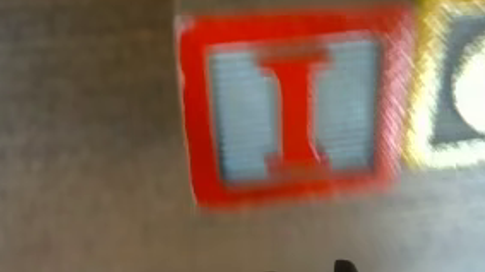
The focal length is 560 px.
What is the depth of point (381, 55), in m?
0.070
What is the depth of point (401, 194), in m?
0.128
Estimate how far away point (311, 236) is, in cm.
13.1
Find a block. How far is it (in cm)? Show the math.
Pixel: (293, 11)
Edge pixels: (178, 76), (407, 64)
Size in the image = sqrt((407 - 178)^2 + (76 - 64)^2) = 229 px
Actual size: about 2.9 cm
Distance = focal length * actual size / size in the image = 560 * 2.9 / 229 = 7.1 cm
